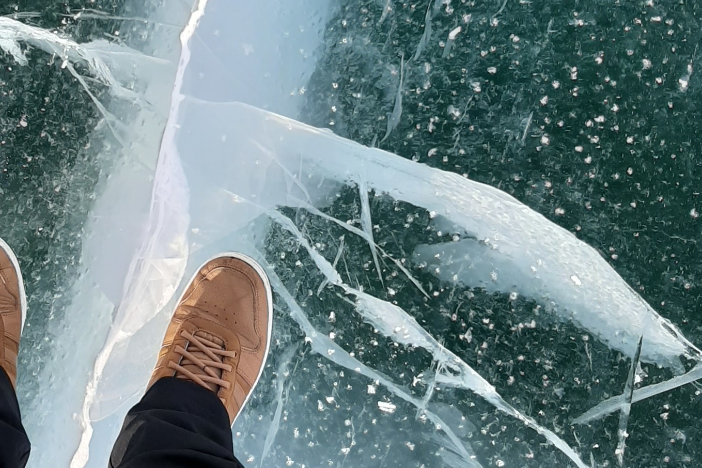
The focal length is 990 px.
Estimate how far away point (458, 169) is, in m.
0.97
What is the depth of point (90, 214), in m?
1.00
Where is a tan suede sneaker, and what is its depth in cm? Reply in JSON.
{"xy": [221, 331], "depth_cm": 98.3}
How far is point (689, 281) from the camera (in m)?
0.96
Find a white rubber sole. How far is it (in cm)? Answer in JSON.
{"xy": [267, 311], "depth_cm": 100.0}
